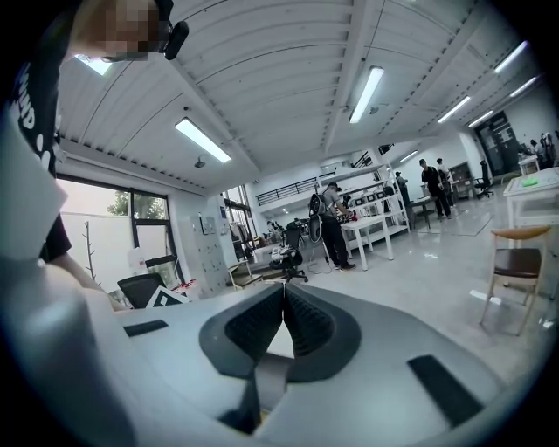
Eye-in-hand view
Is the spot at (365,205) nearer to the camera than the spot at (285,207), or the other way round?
the spot at (365,205)
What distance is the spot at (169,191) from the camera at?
8.7 feet
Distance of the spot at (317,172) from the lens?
15.3 feet
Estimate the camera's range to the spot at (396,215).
10.0 feet
